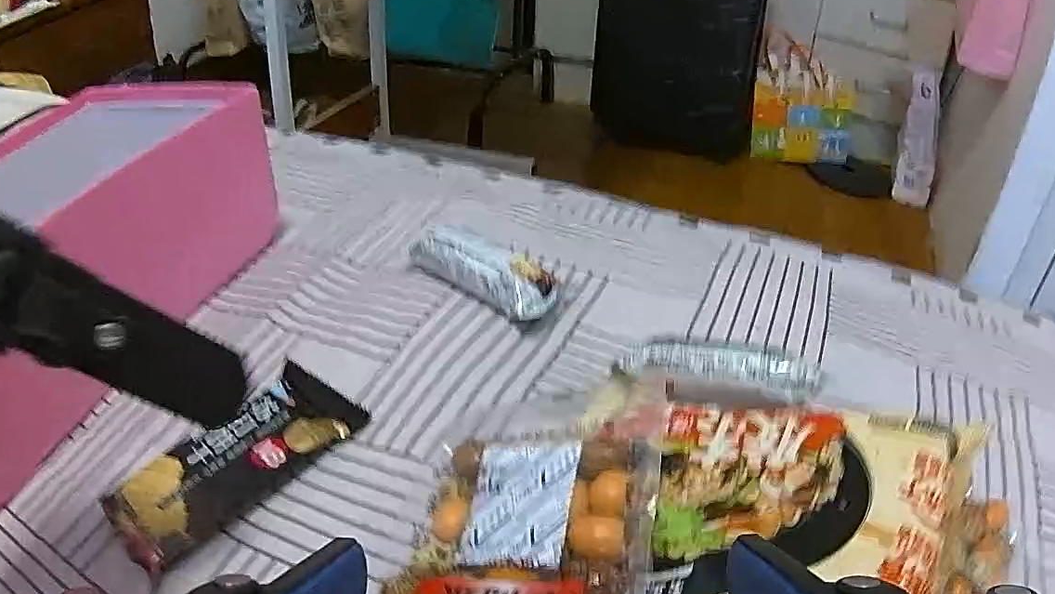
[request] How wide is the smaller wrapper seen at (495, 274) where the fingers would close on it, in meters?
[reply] 0.032 meters
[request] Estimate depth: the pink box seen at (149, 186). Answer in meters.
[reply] 0.320 meters
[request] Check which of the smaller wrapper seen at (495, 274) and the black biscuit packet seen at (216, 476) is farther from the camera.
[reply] the smaller wrapper
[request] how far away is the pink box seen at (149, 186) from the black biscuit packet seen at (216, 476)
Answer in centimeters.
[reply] 16.9 centimeters
